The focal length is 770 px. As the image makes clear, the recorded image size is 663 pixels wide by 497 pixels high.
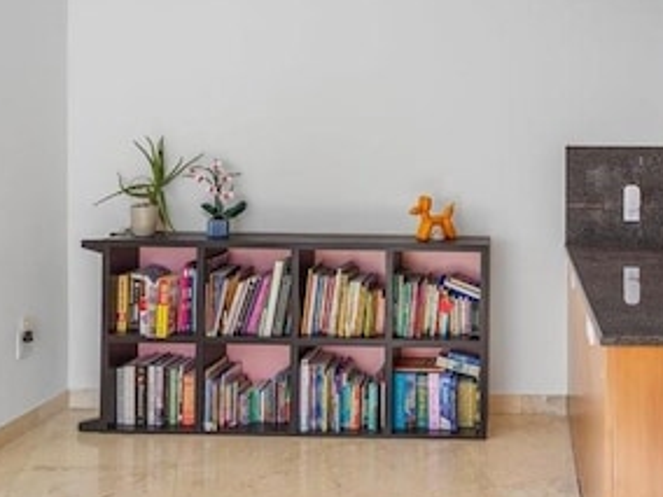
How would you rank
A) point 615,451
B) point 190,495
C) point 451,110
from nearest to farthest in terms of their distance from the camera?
point 615,451 < point 190,495 < point 451,110

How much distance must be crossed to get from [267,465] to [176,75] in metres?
1.94

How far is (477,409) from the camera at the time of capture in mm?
3683

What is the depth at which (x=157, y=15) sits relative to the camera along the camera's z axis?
3964 millimetres

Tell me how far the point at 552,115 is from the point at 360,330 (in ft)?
4.70

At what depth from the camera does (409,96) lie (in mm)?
3843

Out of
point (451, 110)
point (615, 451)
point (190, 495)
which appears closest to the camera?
point (615, 451)

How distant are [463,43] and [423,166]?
66cm

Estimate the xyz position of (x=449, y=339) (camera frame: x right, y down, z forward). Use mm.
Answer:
(567, 425, 3678)

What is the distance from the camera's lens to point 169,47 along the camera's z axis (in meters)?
3.97

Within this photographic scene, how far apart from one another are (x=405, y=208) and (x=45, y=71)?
1871mm

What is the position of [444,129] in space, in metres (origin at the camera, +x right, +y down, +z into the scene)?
(0.58, -0.61, 3.84)

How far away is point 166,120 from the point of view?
13.2 feet

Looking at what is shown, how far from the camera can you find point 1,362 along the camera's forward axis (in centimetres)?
377

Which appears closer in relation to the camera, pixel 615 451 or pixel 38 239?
pixel 615 451

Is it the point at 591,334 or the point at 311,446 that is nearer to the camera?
the point at 591,334

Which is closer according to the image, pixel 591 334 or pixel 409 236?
pixel 591 334

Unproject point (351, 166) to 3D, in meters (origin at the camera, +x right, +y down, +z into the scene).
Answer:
(0.11, -0.42, 3.93)

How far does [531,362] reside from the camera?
3914 mm

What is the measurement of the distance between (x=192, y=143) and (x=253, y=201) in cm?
43

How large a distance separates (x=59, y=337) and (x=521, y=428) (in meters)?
2.34

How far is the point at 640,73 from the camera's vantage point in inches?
145

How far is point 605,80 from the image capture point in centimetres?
371
